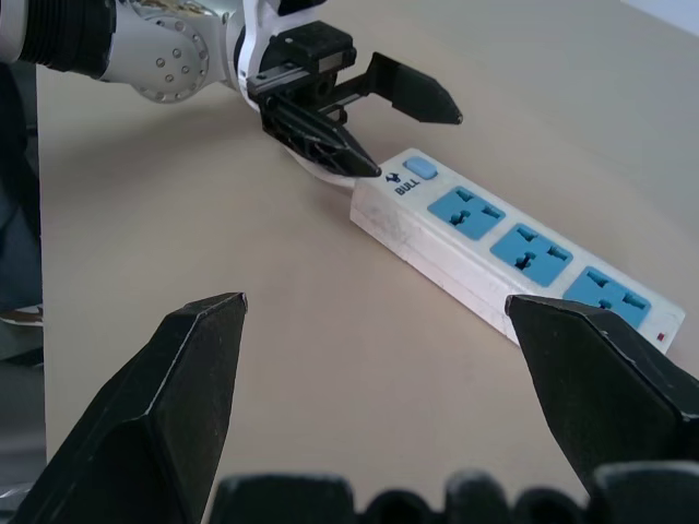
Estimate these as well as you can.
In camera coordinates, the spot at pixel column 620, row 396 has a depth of 0.066 m.
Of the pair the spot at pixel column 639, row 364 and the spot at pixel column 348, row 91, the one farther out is the spot at pixel column 348, row 91.
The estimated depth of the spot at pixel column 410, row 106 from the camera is 0.279 m.
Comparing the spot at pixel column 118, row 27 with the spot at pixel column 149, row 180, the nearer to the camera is the spot at pixel column 118, row 27.
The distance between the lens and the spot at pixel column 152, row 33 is 0.260 m.
